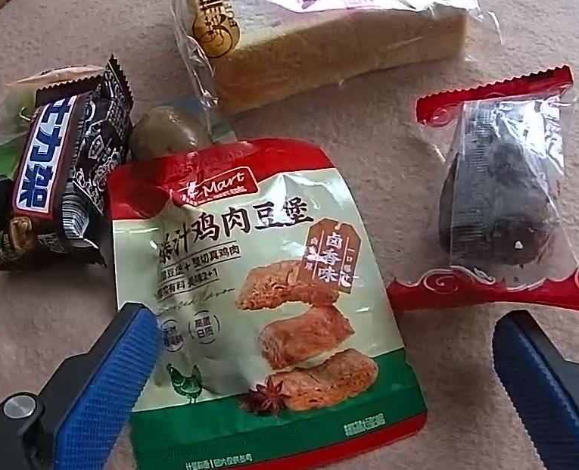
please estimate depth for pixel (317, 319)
About 11.7cm.
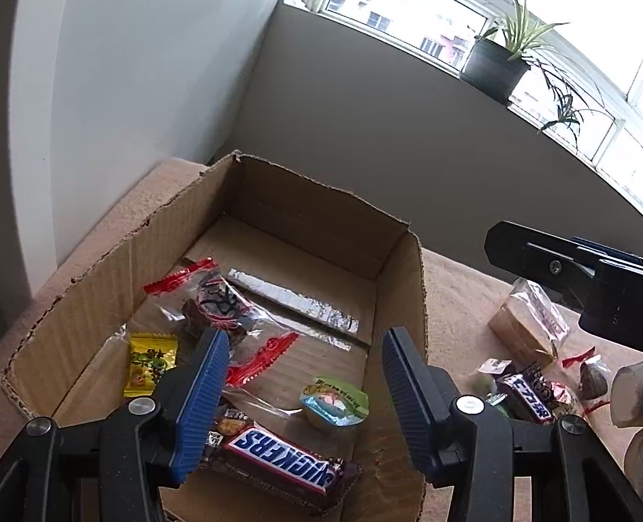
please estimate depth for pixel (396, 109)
About 72.3cm.
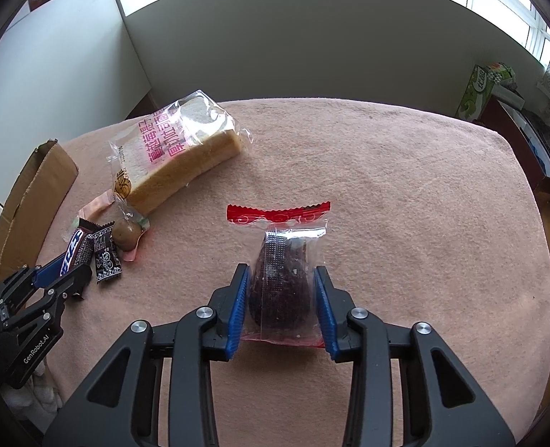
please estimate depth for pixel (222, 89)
About 61.3cm.
